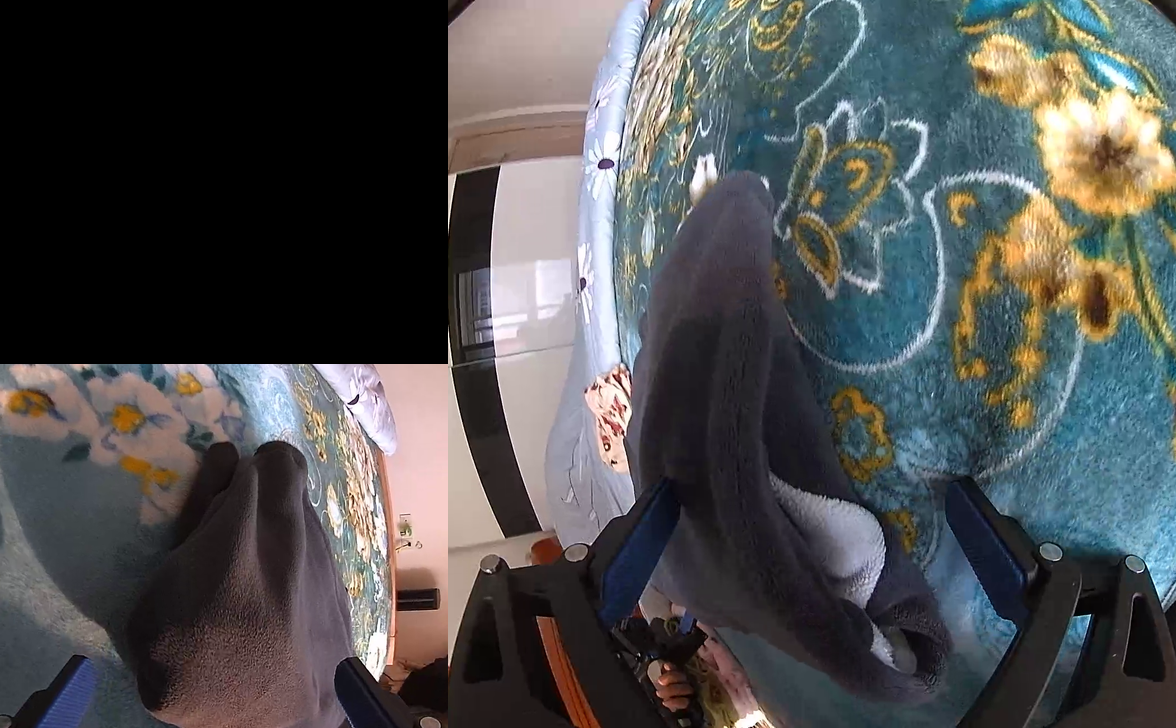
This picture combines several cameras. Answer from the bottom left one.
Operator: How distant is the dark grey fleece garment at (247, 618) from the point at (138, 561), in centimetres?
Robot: It comes to 7.6 centimetres.
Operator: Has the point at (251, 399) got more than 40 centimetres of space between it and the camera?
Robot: no
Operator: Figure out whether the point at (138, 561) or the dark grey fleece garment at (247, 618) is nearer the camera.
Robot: The dark grey fleece garment at (247, 618) is closest.
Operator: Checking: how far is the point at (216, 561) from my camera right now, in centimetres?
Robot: Depth: 13.3 centimetres.
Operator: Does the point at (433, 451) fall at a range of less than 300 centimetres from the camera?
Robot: yes
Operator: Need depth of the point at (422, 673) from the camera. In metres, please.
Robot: 1.524 metres or so.
